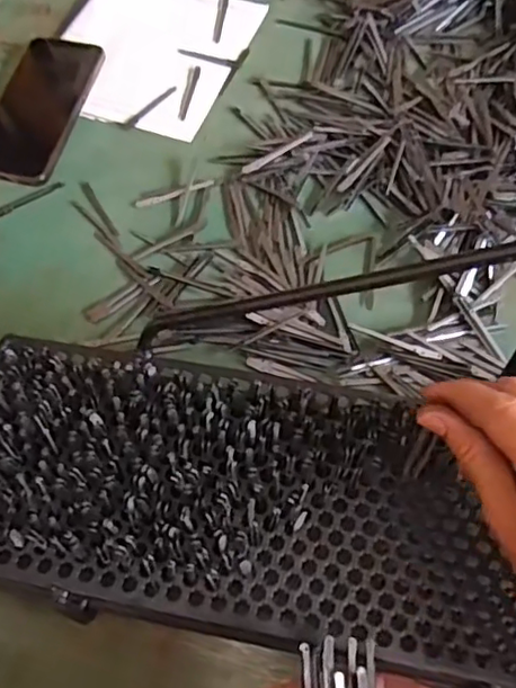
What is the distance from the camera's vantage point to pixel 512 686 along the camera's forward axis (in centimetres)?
31.5

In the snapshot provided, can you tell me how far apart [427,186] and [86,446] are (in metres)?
0.343

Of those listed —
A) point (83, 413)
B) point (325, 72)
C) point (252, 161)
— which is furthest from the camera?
point (325, 72)

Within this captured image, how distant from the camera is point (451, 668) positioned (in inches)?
12.44

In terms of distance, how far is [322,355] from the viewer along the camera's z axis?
0.477m

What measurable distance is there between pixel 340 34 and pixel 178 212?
25.5 cm

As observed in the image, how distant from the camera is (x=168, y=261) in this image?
0.520 metres

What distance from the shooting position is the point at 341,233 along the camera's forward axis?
529mm

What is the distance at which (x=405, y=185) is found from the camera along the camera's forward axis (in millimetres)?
543

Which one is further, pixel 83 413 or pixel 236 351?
pixel 236 351

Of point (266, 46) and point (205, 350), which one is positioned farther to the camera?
point (266, 46)

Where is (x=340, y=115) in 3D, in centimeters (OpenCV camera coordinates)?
(7.4, -20.4, 59.4)

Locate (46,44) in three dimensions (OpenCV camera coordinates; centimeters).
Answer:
(-20.1, -28.5, 62.3)

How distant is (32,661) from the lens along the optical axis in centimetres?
39.4

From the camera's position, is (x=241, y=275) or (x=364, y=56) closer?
(x=241, y=275)

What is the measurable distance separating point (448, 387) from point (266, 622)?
145 millimetres

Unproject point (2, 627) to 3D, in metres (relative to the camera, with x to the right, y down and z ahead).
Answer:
(-0.156, 0.173, 0.399)

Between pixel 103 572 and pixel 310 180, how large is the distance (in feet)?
1.171

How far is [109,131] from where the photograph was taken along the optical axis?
596mm

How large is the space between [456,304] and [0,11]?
55.3 cm

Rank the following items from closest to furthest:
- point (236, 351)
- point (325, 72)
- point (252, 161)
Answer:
point (236, 351)
point (252, 161)
point (325, 72)

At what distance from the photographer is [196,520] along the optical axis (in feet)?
1.161

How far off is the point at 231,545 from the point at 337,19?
526 millimetres
